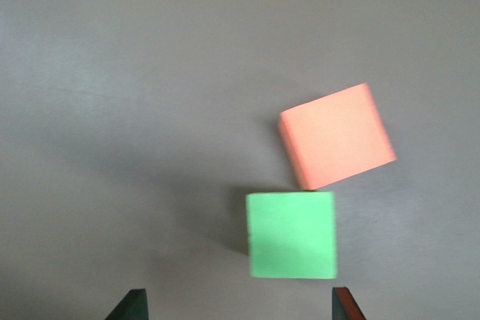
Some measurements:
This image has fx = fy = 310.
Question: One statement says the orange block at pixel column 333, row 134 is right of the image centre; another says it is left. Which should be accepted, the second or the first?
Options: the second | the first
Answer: the first

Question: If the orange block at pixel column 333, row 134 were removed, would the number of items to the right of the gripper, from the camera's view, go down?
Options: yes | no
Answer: yes

